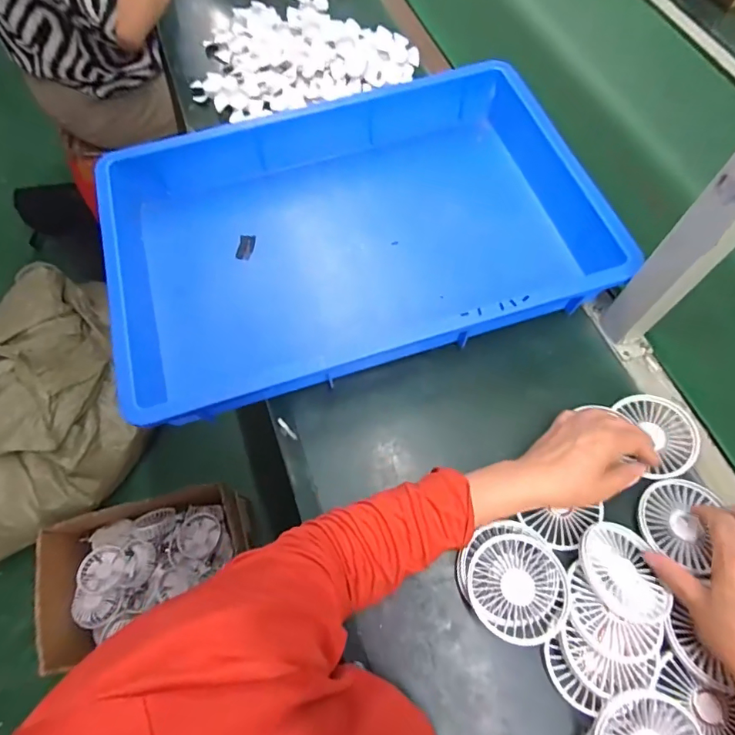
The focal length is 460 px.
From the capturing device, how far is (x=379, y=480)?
52.2 cm

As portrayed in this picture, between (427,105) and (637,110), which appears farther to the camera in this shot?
(637,110)

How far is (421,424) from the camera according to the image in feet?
1.814

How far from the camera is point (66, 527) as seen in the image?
2.889 feet

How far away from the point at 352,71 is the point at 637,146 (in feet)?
1.516

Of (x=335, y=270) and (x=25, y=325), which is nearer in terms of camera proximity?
(x=335, y=270)

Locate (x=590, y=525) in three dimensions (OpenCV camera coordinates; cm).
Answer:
(21.8, 15.4, 44.8)

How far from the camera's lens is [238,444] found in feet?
4.064

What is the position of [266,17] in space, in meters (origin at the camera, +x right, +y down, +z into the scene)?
(-0.169, -0.586, 0.767)

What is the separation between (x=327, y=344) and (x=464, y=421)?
0.634 feet

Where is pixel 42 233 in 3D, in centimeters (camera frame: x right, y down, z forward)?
(-96.9, -40.1, 136.8)

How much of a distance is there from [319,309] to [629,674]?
0.483 metres

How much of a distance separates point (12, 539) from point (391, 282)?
3.458ft

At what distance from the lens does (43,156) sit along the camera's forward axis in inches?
63.37

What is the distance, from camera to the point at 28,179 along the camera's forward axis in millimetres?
1590

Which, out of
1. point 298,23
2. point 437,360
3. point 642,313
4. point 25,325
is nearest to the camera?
point 642,313

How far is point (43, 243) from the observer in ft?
4.561

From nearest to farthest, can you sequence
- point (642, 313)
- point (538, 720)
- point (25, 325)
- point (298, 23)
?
point (538, 720), point (642, 313), point (298, 23), point (25, 325)

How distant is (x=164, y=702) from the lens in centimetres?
17.5

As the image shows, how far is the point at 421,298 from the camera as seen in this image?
57.4 centimetres

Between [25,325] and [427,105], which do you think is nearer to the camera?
[427,105]

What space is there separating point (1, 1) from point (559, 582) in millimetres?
1120

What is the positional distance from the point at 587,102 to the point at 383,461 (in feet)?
2.323
